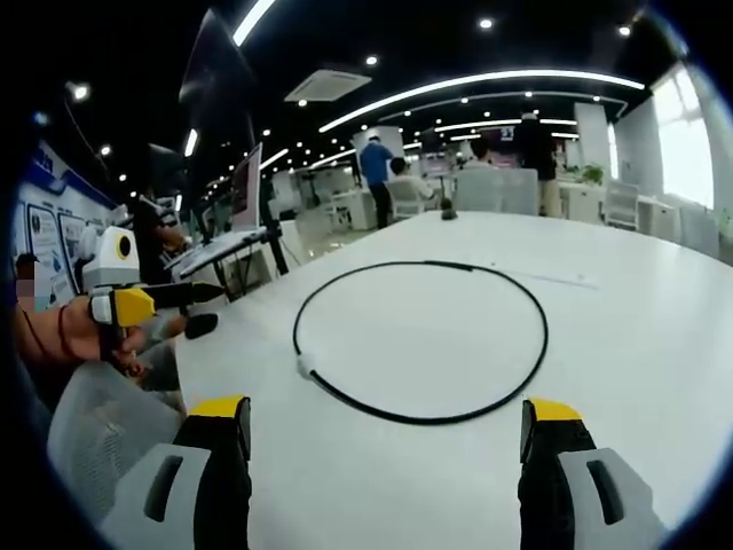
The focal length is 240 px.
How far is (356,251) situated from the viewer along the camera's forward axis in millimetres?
753

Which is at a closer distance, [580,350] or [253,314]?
[580,350]

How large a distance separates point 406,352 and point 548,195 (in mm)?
2946

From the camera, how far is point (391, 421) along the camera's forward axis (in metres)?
0.215

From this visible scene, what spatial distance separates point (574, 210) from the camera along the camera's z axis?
7.571 feet

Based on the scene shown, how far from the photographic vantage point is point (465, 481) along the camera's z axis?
0.458 ft

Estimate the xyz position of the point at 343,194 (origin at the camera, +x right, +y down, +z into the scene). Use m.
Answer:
(-0.660, -1.750, 4.299)

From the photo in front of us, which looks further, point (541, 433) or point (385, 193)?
point (385, 193)

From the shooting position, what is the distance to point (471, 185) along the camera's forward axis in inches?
44.23

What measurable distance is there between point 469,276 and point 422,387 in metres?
0.286

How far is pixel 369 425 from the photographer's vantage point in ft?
0.699

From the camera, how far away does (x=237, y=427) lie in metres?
0.073

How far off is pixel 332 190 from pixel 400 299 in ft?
18.359

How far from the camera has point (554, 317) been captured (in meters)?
0.291

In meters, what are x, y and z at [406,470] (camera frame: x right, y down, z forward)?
(0.023, 0.154, 0.162)

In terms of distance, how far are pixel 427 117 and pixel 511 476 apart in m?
6.561

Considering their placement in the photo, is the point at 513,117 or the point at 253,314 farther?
the point at 513,117

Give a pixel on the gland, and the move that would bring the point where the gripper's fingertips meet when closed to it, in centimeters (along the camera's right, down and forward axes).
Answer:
(306, 368), offset (-9.5, 4.1, 16.3)
